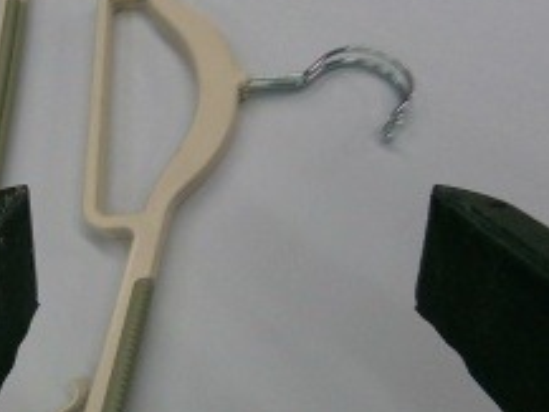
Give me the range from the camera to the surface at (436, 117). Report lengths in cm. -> 27.9 cm
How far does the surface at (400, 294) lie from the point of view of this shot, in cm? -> 23.1 cm
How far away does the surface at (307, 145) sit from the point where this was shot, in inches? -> 10.5 in
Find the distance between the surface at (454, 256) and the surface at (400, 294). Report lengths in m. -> 0.139 m
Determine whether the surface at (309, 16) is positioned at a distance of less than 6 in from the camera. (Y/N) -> N
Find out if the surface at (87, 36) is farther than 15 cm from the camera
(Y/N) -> Y
